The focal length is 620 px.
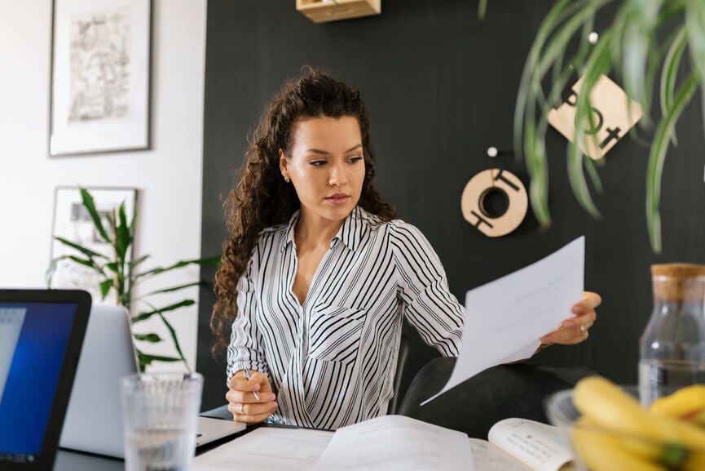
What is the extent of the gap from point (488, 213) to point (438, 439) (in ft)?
5.17

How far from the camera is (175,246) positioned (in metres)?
3.23

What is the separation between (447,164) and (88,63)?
7.13 feet

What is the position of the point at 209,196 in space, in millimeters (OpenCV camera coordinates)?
(-686, -188, 3004)

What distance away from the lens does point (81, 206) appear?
3443 millimetres

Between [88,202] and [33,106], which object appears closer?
[88,202]

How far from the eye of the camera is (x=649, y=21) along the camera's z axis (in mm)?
394

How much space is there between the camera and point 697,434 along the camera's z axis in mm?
411

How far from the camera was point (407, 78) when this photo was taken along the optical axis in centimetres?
259

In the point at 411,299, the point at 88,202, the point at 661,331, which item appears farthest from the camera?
the point at 88,202

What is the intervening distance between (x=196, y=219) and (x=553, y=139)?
5.83 feet

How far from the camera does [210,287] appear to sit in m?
2.98

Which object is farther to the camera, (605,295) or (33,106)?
(33,106)

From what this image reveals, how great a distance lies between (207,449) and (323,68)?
2053mm

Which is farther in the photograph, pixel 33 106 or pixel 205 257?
pixel 33 106

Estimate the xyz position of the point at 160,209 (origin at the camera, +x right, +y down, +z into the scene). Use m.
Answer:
(-1.00, -0.14, 3.26)

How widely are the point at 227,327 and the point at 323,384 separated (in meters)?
1.30

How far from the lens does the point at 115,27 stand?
3.37 m

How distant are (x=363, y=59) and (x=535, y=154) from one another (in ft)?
7.60

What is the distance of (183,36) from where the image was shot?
3.22 meters

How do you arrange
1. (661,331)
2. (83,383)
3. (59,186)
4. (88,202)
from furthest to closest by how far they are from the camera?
1. (59,186)
2. (88,202)
3. (83,383)
4. (661,331)

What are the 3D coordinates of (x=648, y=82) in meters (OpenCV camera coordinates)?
(0.20, -0.10, 0.42)

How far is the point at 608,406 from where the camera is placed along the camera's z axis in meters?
0.46
